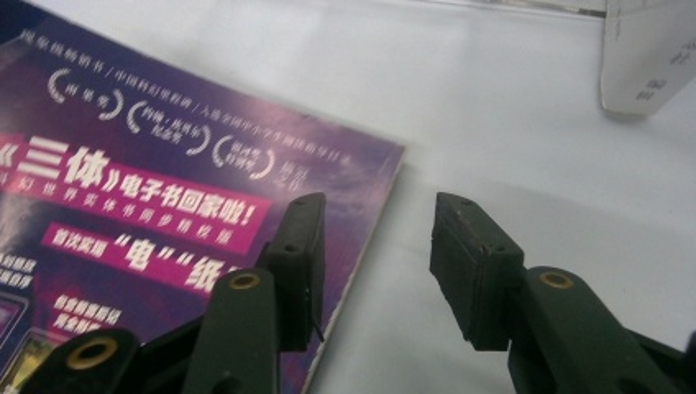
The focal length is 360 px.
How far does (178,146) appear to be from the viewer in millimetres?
156

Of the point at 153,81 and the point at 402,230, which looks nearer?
the point at 402,230

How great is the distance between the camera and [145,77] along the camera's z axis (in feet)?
0.542

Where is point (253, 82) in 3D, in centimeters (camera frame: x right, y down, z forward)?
(-5.0, -6.1, 19.1)

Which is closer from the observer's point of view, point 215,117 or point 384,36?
point 215,117

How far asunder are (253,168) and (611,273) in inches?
5.45

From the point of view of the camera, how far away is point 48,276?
14.8 cm

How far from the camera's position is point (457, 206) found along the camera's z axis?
8.9cm

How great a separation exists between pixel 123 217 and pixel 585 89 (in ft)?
0.655

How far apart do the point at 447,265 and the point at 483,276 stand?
1.7cm

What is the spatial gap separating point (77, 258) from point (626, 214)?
0.214 m

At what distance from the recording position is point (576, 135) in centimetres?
14.0

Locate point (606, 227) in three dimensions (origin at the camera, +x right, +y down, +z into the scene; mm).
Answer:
(92, 11, 126)

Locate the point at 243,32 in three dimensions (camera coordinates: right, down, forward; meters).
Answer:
(-0.061, -0.097, 0.207)

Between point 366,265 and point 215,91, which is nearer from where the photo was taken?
point 366,265

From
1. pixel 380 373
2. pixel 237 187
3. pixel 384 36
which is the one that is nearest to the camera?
pixel 380 373

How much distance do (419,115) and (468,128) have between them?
0.87 inches

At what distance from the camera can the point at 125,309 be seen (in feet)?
0.459

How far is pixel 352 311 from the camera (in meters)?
0.137

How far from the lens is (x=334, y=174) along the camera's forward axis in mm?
148

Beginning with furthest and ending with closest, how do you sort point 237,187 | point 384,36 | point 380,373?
point 384,36, point 237,187, point 380,373

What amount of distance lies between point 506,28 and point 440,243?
0.127 meters

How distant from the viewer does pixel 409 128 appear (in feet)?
0.520
